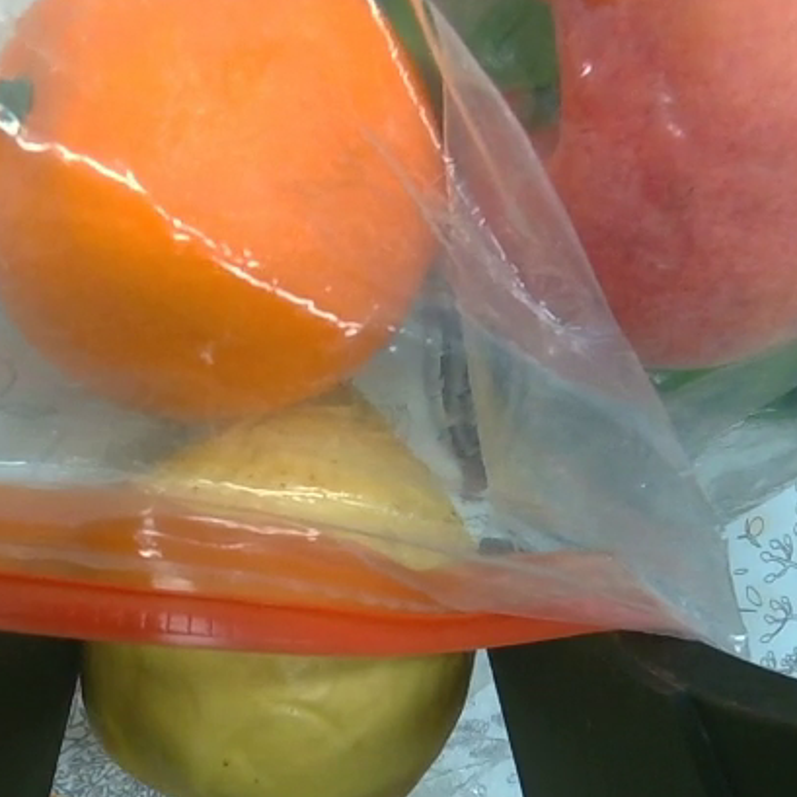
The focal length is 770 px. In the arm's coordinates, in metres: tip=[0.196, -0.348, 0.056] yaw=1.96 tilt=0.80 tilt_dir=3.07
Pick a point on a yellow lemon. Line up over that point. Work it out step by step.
Yellow lemon: at (277, 741)
Where the gripper would land: (283, 557)
Gap right in the picture: about -0.020 m
Gap up in the picture: about -0.012 m
Picture right, in the arm's axes = (cos(yaw), sin(yaw)) = (cos(1.96), sin(1.96)) = (-0.379, 0.925)
Picture up, in the arm's axes = (-sin(yaw), cos(yaw)) = (-0.925, -0.379)
Move = gap right * picture right + gap up * picture up = -0.020 * (-0.379, 0.925) + (-0.012) * (-0.925, -0.379) = (0.019, -0.014) m
Target = tip + move = (0.196, -0.348) + (0.019, -0.014) = (0.215, -0.362) m
Distance to move = sqrt(0.019^2 + (-0.014)^2) = 0.024 m
Lined up before the move (within 0.02 m)? 0.024 >= 0.02, so no
